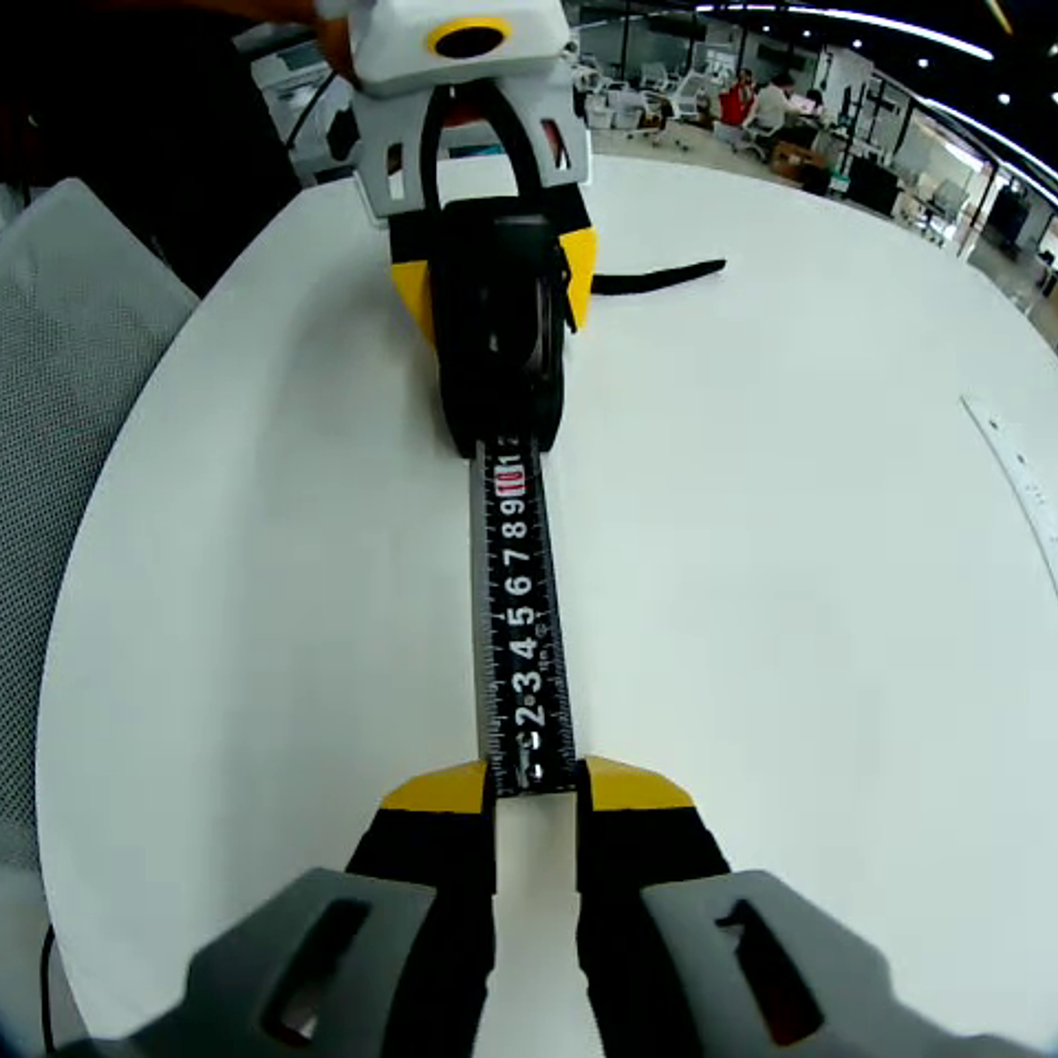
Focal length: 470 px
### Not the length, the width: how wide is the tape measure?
0.023 metres

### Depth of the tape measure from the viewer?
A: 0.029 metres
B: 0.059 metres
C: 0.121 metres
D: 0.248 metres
C

